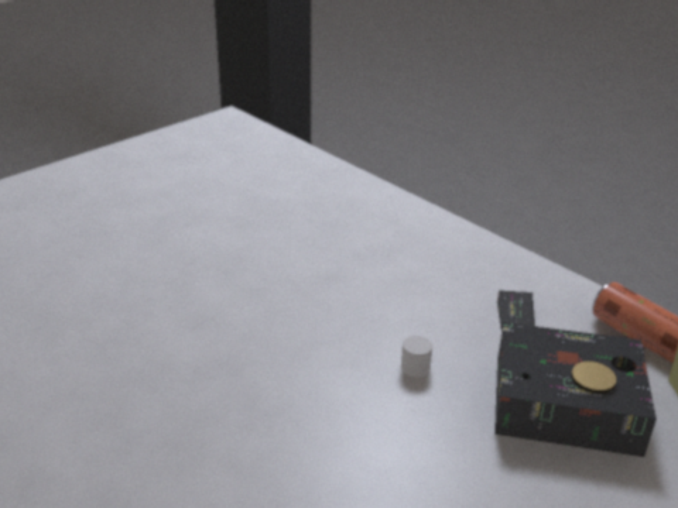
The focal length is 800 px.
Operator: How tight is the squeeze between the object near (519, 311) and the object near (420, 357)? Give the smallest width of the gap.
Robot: 0.12 m
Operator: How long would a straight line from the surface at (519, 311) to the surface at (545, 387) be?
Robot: 0.21 m
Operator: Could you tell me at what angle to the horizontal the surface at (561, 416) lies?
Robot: 90 degrees
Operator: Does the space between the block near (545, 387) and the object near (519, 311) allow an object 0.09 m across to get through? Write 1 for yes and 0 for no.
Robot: 0
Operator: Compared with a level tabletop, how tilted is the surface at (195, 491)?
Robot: 0 degrees
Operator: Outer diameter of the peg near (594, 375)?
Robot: 0.05 m
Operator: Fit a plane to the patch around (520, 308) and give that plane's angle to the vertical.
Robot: 72 degrees
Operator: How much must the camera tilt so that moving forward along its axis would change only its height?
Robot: 57 degrees
